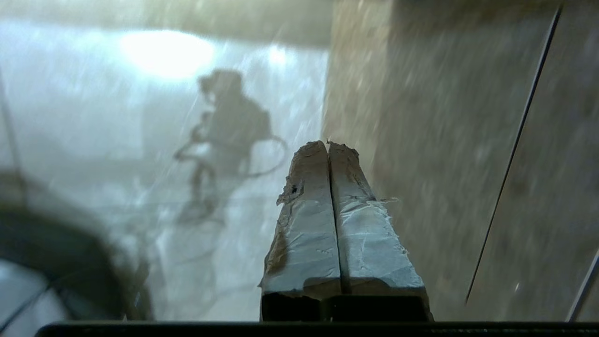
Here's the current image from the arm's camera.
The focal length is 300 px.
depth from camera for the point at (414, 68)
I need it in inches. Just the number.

14.8

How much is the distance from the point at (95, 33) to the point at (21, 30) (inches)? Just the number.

3.9

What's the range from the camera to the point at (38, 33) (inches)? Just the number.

18.3

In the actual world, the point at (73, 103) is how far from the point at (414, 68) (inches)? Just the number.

21.6

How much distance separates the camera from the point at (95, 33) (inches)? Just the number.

19.3

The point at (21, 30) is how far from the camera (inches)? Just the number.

18.0

